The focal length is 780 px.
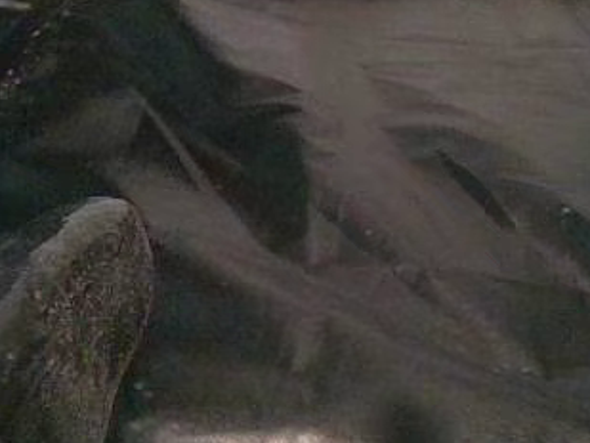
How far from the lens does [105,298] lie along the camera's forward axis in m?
0.091

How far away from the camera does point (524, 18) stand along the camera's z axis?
19.55 inches

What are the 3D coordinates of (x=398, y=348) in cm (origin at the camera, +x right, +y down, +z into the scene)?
(2.7, 3.3, 21.0)

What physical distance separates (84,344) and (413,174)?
0.730 feet

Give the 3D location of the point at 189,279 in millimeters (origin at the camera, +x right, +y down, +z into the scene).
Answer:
(-29, 16, 223)

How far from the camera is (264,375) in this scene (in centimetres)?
19.7

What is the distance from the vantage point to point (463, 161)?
0.310 meters

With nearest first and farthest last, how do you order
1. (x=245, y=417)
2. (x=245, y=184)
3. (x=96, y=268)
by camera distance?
1. (x=96, y=268)
2. (x=245, y=417)
3. (x=245, y=184)

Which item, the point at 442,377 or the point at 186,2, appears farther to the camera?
the point at 186,2

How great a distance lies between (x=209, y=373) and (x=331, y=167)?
116mm

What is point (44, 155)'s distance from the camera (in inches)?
10.93

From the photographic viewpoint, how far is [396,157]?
0.305 metres

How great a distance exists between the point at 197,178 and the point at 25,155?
0.062m

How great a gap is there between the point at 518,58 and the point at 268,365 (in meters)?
0.301

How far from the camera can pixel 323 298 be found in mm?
224

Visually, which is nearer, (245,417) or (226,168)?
(245,417)

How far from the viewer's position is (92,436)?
0.282 feet

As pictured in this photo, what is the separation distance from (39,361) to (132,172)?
20.5 centimetres

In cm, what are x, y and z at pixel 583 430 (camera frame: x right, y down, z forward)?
(7.1, 5.1, 19.6)

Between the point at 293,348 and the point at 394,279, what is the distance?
0.151 feet

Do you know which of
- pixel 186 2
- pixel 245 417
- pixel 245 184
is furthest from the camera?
pixel 186 2

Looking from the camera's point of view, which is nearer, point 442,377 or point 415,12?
point 442,377

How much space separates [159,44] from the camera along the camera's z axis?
37.5 centimetres
